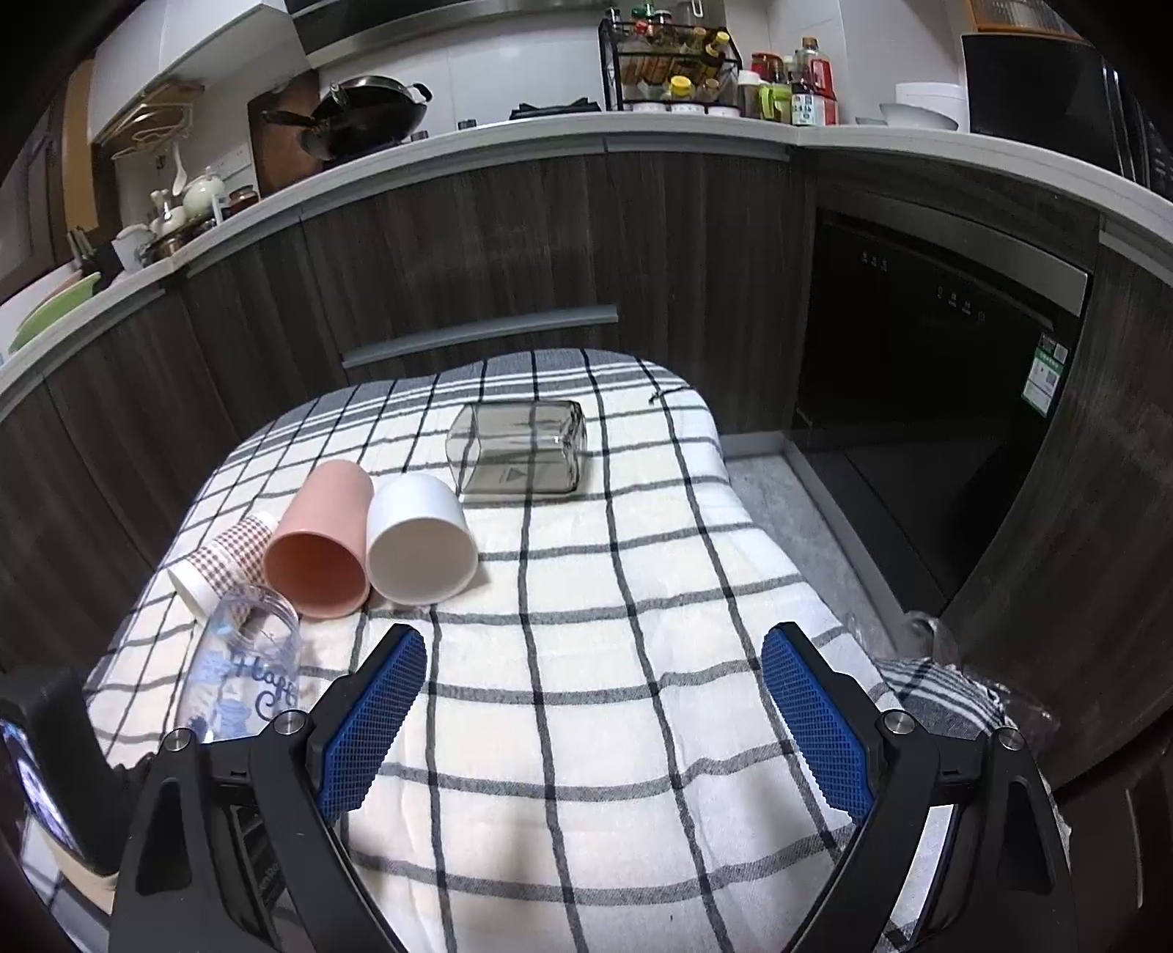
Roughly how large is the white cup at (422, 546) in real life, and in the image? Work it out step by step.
Physical size ≈ 8.2 cm
Edge pixels: (422, 473), (422, 605)
Size in the image = 605 − 473 = 132 px
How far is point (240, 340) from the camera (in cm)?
73.5
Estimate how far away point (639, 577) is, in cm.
27.1
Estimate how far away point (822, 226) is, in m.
0.655
